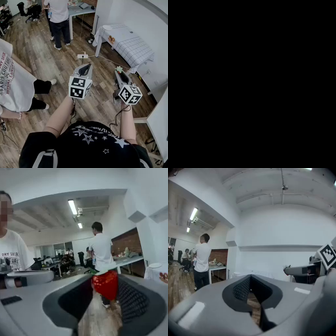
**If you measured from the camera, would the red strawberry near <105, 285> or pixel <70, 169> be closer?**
red strawberry near <105, 285>

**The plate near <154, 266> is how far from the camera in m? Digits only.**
0.78

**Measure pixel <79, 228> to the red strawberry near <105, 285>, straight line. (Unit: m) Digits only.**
5.49

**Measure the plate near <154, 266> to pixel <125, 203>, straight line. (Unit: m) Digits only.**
1.30

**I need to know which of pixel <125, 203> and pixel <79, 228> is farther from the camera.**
pixel <79, 228>

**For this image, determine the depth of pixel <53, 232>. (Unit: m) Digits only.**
5.54

